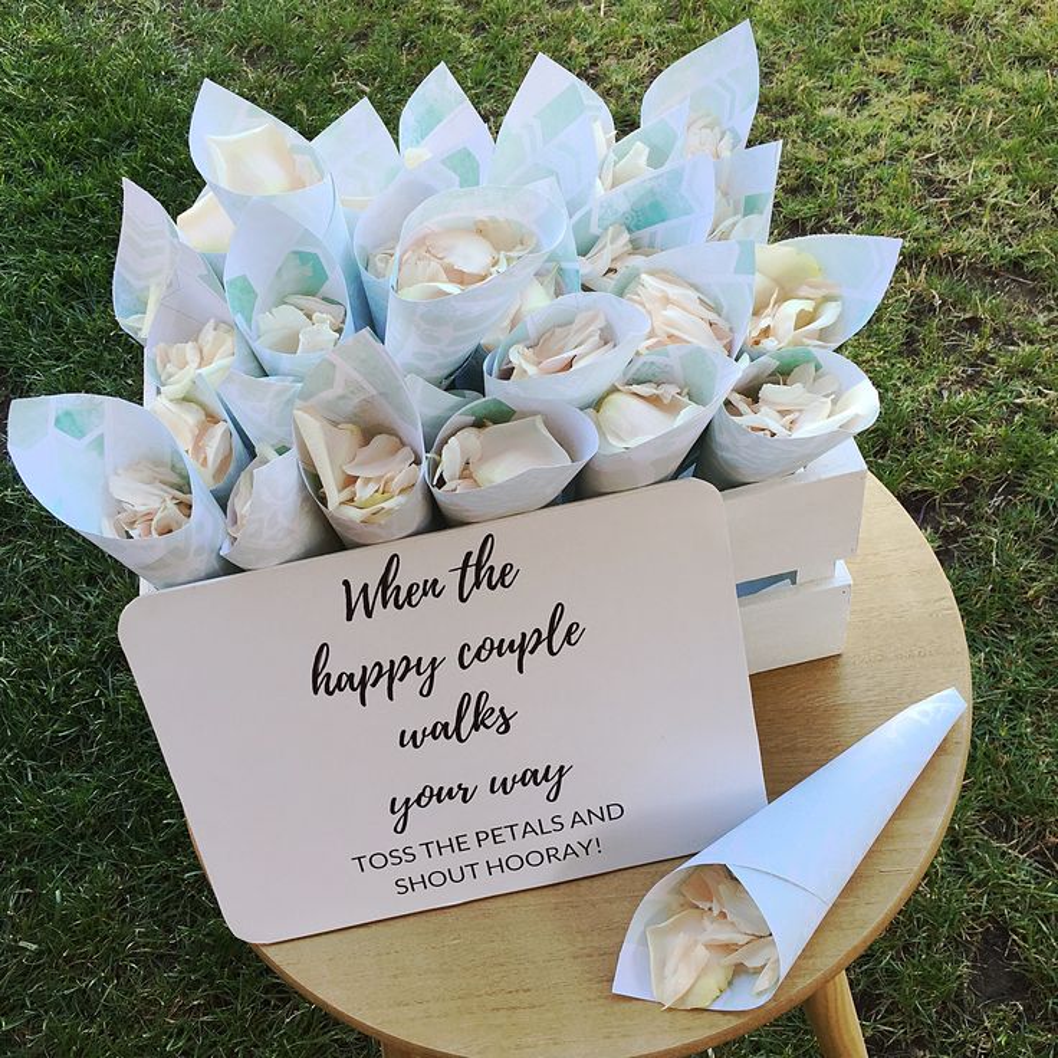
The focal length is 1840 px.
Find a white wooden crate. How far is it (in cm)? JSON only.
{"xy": [798, 558], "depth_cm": 90.9}
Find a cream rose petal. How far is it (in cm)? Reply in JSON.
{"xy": [328, 452], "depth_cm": 81.5}
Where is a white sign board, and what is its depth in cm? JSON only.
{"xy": [456, 709], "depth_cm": 87.5}
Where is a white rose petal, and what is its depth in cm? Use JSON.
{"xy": [259, 161], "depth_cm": 89.3}
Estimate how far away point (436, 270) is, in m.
0.823
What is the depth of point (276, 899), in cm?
89.4
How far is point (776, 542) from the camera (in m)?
0.898
